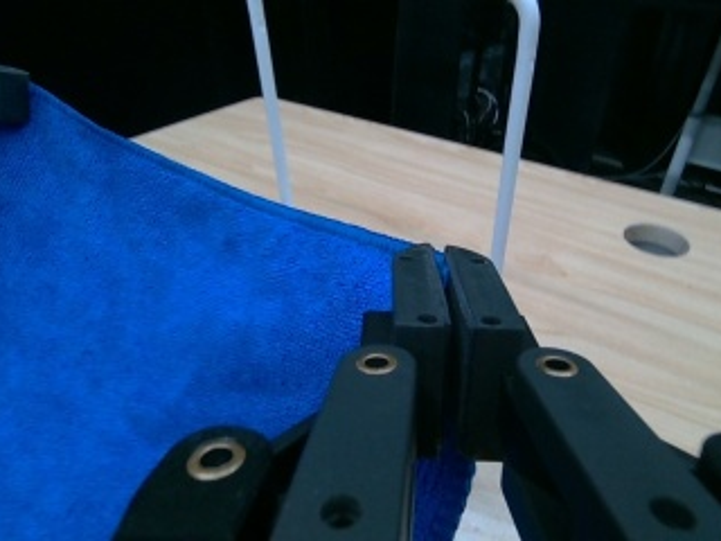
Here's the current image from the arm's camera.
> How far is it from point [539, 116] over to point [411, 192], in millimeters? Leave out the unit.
1670
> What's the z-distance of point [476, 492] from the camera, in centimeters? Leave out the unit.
21.8
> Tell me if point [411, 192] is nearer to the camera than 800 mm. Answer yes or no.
Yes
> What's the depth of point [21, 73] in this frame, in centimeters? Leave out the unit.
23.7
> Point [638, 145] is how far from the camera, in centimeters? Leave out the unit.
181.0
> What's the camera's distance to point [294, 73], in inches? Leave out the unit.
59.5
